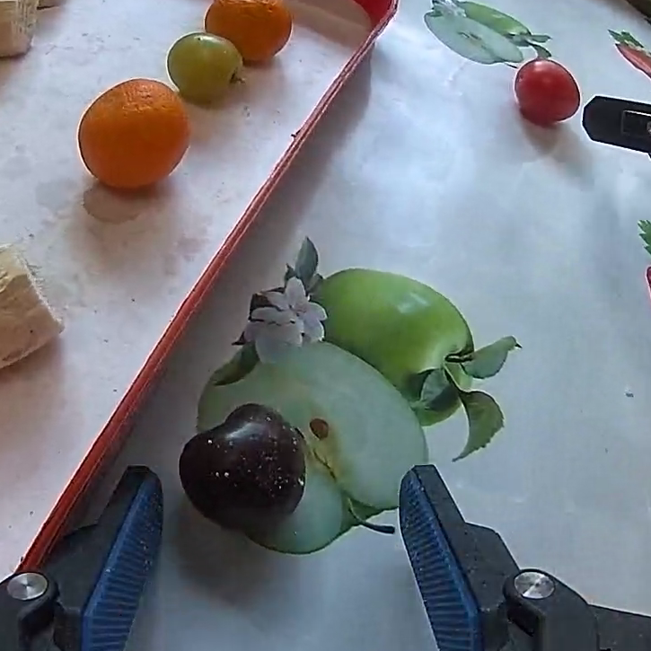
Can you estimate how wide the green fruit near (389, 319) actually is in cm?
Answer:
4.3
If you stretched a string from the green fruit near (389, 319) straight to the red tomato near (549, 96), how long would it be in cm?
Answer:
15.4
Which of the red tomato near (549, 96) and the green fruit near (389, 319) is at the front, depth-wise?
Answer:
green fruit
